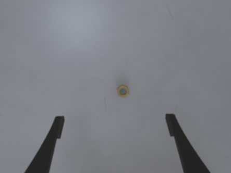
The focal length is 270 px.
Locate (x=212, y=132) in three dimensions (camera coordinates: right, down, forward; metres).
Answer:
(0.087, 0.041, 0.242)

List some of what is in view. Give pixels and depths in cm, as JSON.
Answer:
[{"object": "nut", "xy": [124, 94], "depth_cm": 23.0}]

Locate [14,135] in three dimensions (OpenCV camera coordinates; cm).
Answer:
(-9.0, 4.4, 23.7)

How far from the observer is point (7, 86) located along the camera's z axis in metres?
0.230

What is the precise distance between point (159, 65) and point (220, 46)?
54 millimetres

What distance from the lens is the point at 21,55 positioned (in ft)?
0.744

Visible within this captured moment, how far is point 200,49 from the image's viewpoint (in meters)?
0.230

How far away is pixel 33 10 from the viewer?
8.73 inches

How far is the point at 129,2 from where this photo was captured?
223 mm

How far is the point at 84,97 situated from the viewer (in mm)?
234

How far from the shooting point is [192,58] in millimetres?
231

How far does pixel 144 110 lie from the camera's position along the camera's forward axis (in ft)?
0.777
